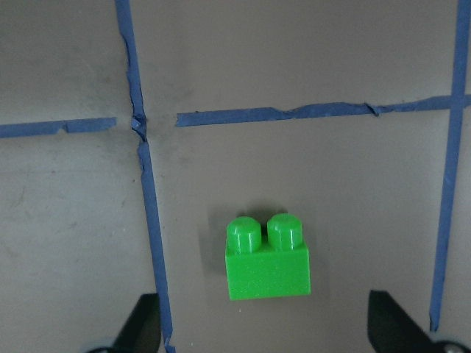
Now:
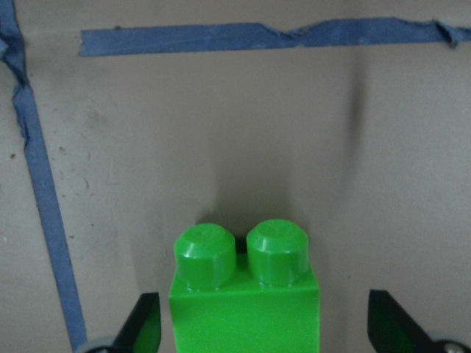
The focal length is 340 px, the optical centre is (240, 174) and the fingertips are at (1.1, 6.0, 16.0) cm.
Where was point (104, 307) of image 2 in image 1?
[179, 270]
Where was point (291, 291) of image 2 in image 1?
[293, 253]
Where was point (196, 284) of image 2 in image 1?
[239, 250]
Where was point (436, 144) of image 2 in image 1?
[373, 169]
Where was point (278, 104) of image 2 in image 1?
[283, 149]
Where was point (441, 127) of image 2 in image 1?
[375, 160]
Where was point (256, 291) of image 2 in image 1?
[273, 253]
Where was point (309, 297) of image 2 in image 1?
[303, 256]
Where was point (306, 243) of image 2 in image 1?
[301, 226]
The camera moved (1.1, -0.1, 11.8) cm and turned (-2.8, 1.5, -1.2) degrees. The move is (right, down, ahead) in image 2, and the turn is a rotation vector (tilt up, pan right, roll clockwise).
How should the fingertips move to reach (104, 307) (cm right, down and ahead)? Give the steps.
Match in image 1: (179, 270)
Lens distortion: small
Without the rotation = (179, 270) rotated by (2.8, -1.5, 1.2) degrees = (169, 251)
Parallax in x = 169 − 104 = 65 px
Pixels from centre = 169 − 240 = -71 px
Depth = (focal length × move right − pixels from centre × move ahead) ÷ parallax = (340 × 1.1 − (-71) × 11.8) ÷ 65 = (374 − (-837.8)) ÷ 65 = 1211.8 ÷ 65 = 18.6 cm
Right of the camera = (x − centre x) × depth ÷ focal length = (104 − 240) × 18.6 ÷ 340 = -7.4 cm
Down from the camera = (y − centre y) × depth ÷ focal length = (307 − 174) × 18.6 ÷ 340 = 7.3 cm
Offset = (right, down, depth) − fingertips = (-7.4, 7.3, 18.6) − (1.1, 6.0, 16.0) = (-8.5, 1.3, 2.6) cm
Between the fingers? no
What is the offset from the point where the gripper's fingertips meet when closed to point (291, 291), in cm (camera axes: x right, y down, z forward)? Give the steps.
Match in image 1: (293, 253)
Lens distortion: small
Without the rotation = (293, 253) rotated by (2.8, -1.5, 1.2) degrees = (282, 236)
Parallax in y = 236 − 291 = -55 px
Pixels from centre = 236 − 174 = 62 px
Depth = (focal length × move down − pixels from centre × move ahead) ÷ parallax = (340 × (-0.1) − 62 × 11.8) ÷ (-55) = (-34 − 731.6) ÷ (-55) = -765.6 ÷ (-55) = 13.9 cm
Right of the camera = (x − centre x) × depth ÷ focal length = (291 − 240) × 13.9 ÷ 340 = 2.1 cm
Down from the camera = (y − centre y) × depth ÷ focal length = (291 − 174) × 13.9 ÷ 340 = 4.8 cm
Offset = (right, down, depth) − fingertips = (2.1, 4.8, 13.9) − (1.1, 6.0, 16.0) = (1.0, -1.2, -2.1) cm
Between the fingers? maybe
